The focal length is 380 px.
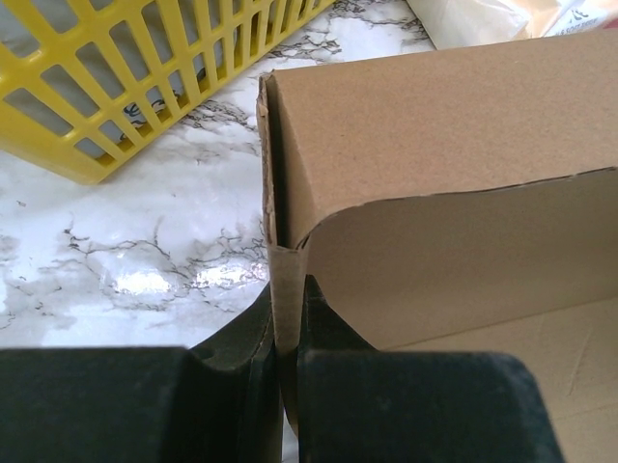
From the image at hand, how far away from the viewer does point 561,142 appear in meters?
0.08

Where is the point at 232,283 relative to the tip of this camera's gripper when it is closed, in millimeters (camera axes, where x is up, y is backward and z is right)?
(-10, -86, -43)

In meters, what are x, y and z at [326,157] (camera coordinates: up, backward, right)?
(0.016, -0.079, 0.003)

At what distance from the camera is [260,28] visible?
0.731 feet

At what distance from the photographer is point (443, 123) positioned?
87mm

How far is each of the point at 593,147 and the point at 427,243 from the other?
0.09 metres

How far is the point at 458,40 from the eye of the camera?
0.26 metres

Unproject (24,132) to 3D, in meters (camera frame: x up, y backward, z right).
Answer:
(0.042, -0.150, -0.115)

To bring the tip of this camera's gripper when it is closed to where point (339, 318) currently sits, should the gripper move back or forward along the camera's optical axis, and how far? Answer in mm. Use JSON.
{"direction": "back", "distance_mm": 51}

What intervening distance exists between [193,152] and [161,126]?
0.03 metres

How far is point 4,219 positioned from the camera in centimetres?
22.7

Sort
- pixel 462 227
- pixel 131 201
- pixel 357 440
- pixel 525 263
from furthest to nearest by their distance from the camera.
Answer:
pixel 131 201 > pixel 525 263 > pixel 462 227 > pixel 357 440

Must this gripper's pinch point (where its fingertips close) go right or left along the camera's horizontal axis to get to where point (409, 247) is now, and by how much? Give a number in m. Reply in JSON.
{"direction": "right", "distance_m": 0.050}

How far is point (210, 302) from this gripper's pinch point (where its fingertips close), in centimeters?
10.1

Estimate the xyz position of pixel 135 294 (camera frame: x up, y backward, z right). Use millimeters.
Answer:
(-35, -227, -106)

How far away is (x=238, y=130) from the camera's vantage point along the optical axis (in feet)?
0.84

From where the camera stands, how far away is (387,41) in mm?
286

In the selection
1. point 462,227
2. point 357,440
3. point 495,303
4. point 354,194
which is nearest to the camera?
point 357,440

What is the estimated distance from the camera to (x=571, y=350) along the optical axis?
0.23 metres

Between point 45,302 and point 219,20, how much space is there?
0.19 m

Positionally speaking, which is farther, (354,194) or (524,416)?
(354,194)

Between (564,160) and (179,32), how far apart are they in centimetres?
16.6

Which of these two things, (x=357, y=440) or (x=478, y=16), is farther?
(x=478, y=16)

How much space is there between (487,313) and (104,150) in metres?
0.24

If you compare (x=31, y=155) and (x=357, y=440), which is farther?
(x=31, y=155)

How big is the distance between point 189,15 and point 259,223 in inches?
4.73

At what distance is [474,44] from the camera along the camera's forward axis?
25.1 cm
